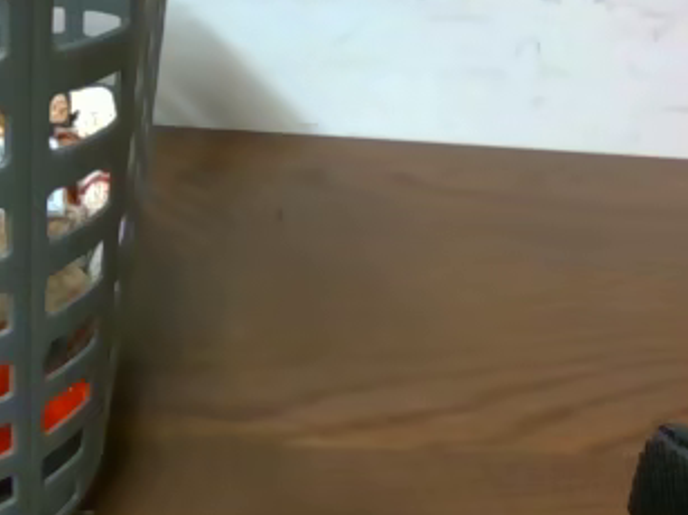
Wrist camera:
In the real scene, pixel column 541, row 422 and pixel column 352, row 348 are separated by 99 mm, point to point.
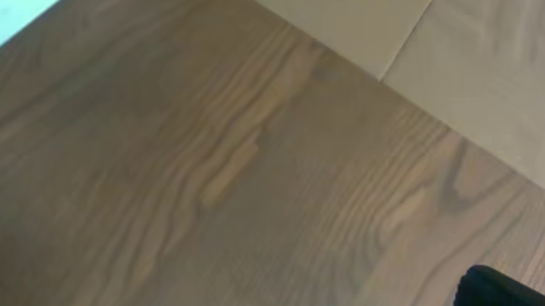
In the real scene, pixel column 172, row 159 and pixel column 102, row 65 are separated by 164 mm, point to point.
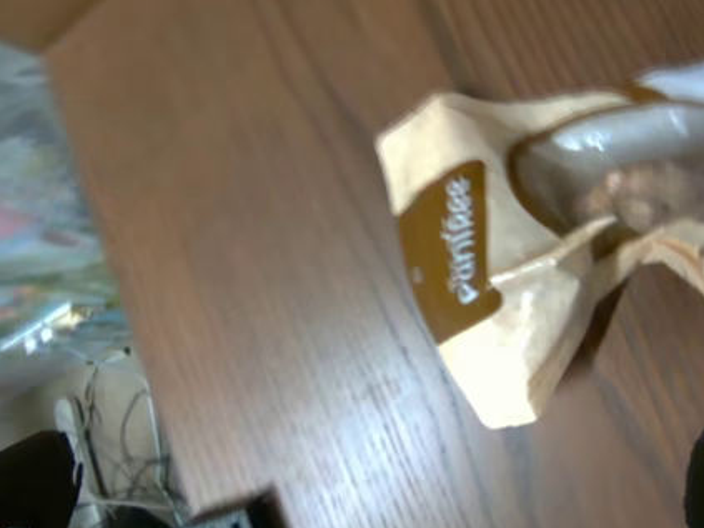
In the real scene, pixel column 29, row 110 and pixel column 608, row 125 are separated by 467 mm, point to point.
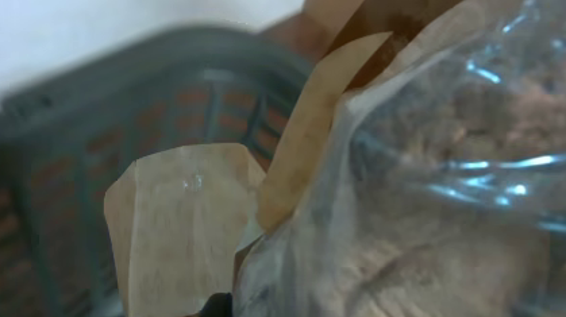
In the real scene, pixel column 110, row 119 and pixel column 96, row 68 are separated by 33 mm, point to point.
